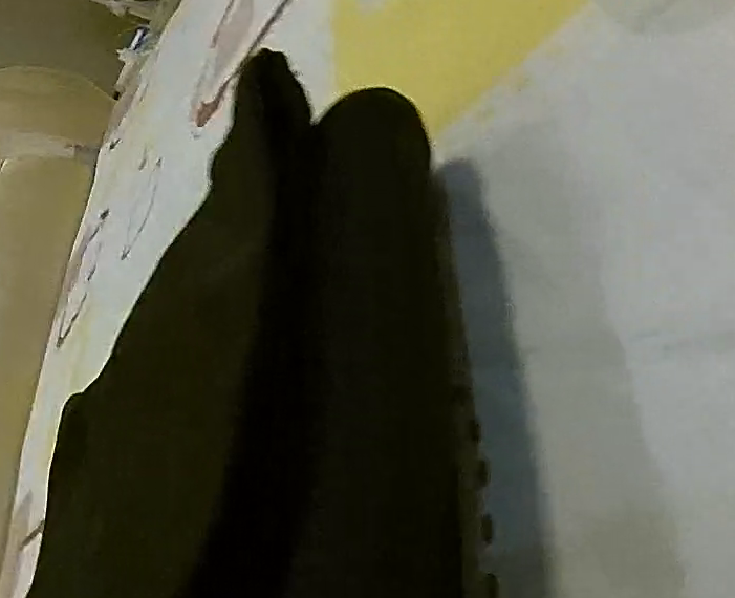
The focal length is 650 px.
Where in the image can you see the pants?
(281, 436)

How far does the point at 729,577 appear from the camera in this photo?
75 mm

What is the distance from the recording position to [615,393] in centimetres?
10.6

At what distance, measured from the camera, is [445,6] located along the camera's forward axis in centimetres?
21.0

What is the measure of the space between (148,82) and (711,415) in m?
1.321

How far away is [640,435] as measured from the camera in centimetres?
9.9

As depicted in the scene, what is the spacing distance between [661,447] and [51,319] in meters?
1.375

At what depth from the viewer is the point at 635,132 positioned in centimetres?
12.1

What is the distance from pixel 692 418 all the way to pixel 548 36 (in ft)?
0.352

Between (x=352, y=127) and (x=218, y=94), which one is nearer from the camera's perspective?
(x=352, y=127)

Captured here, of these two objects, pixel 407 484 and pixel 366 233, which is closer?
pixel 407 484

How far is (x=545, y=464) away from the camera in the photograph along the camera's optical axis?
114 mm

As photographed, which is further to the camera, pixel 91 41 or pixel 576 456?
pixel 91 41

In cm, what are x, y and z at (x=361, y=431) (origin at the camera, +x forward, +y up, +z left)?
(10.9, -2.2, 0.1)

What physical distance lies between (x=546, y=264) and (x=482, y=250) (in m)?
0.023

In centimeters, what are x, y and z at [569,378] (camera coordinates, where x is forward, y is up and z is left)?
(11.6, -1.3, -3.8)

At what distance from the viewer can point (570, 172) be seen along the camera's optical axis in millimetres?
134

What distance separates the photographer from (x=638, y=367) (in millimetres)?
104
